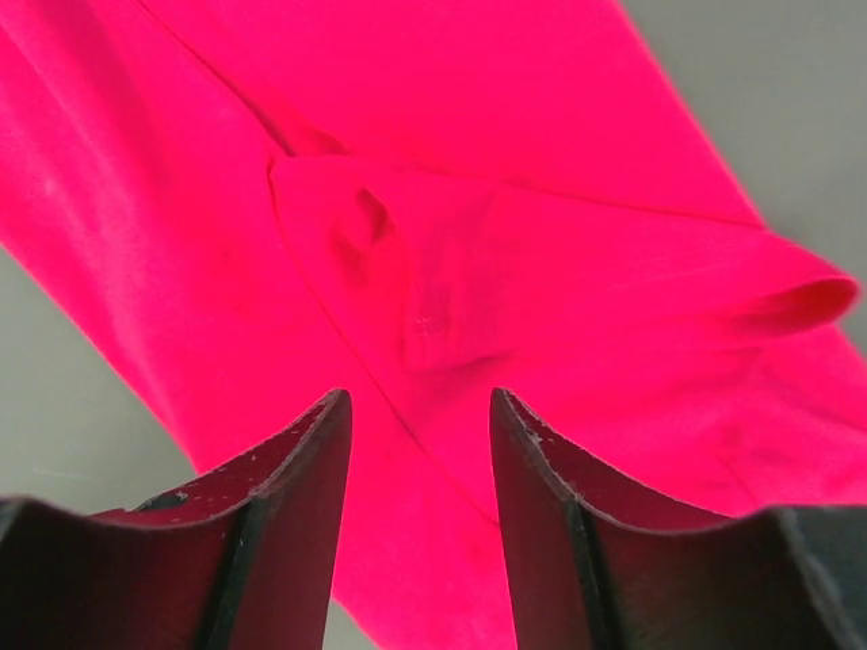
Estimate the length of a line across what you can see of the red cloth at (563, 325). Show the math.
Physical span ≈ 27.3 cm
Edges: (79, 325), (835, 325)
Span in pixels = 835 - 79 = 756 px
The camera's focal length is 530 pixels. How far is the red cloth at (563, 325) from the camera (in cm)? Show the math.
Depth = focal length · physical span / span in pixels = 530 · 27.3 / 756 = 19.1 cm
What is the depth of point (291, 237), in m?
0.18
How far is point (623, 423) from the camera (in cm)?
21.1
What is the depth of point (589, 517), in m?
0.07
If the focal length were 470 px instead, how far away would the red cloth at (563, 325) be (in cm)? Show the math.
Depth = focal length · physical span / span in pixels = 470 · 27.3 / 756 = 17.0 cm
